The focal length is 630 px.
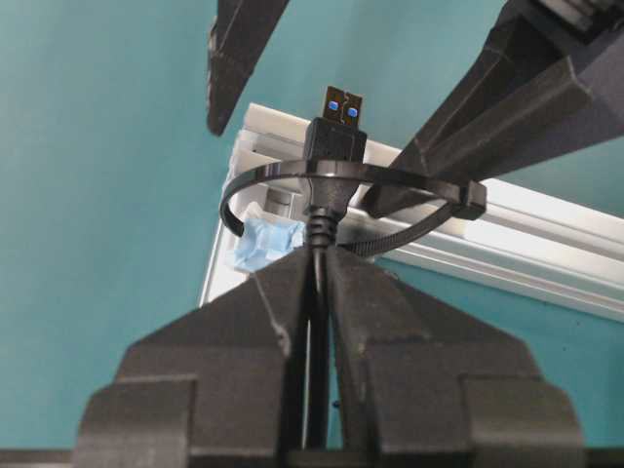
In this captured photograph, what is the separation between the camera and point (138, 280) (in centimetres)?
19.9

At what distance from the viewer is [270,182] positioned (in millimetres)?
190

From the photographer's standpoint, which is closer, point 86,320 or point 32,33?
point 86,320

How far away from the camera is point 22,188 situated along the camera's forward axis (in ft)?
0.651

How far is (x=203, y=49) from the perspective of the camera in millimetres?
236

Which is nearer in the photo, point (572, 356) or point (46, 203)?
point (46, 203)

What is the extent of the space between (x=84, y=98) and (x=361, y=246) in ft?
0.357

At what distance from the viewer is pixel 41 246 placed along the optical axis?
19.4 cm

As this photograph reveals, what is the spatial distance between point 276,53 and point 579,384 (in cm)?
16.9

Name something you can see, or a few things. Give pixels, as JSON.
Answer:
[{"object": "wire", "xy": [315, 390]}]

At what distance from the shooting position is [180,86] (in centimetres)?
22.8

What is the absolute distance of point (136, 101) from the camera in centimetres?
22.0

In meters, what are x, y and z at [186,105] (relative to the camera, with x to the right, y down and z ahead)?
(-0.043, -0.049, 0.226)

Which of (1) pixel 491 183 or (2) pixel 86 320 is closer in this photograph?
(2) pixel 86 320

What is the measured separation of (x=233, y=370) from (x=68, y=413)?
0.407 feet

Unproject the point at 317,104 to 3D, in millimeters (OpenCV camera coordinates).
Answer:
(3, -53, 242)

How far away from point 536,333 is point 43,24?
0.209 metres

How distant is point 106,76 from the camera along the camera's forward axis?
0.221 meters
